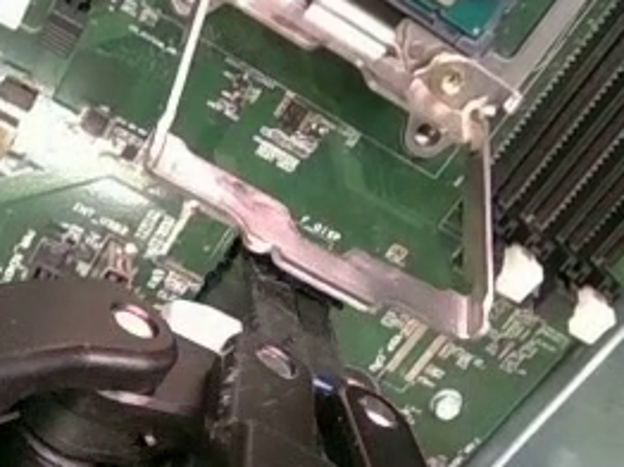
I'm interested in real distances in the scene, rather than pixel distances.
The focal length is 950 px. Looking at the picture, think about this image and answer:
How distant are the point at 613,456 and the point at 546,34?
8.9 centimetres

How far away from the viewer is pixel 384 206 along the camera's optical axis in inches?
8.27

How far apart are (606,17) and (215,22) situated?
3.00 inches

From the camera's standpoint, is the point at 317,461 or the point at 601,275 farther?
the point at 601,275

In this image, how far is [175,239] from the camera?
0.208 m

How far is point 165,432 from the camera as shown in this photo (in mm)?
111

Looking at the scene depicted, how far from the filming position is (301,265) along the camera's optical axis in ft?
0.542

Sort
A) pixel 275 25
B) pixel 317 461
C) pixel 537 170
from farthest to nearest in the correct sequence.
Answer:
pixel 537 170
pixel 275 25
pixel 317 461

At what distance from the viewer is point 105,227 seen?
20.4 cm

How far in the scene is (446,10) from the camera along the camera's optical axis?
187 mm

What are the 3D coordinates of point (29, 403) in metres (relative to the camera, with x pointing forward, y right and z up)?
(0.105, -0.033, -0.020)

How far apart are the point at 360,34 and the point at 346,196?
3.6 cm

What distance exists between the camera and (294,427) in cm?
10.9

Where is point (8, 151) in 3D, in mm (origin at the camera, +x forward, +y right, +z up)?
(194, -63, 17)

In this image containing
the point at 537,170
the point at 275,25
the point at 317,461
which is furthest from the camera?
the point at 537,170

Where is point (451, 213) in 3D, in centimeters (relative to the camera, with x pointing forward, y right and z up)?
(21.3, 3.0, 0.4)

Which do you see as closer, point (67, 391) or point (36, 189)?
point (67, 391)

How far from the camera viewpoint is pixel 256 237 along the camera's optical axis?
0.167 m

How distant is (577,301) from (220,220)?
77 mm

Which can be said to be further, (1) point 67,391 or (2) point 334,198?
(2) point 334,198

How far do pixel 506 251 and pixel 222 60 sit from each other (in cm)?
7.1

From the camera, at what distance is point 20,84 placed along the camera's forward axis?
18.8 centimetres

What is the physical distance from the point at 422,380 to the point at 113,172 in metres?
0.090
